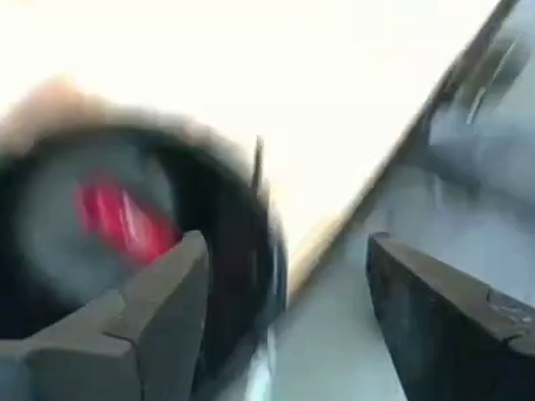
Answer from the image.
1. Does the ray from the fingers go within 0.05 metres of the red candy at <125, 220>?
Nope.
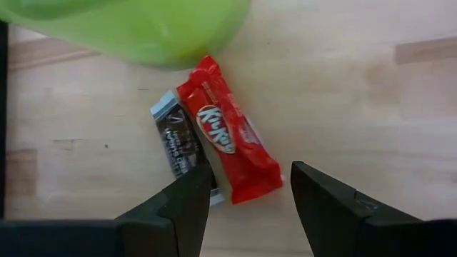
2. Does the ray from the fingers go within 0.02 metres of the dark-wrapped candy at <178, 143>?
Nope.
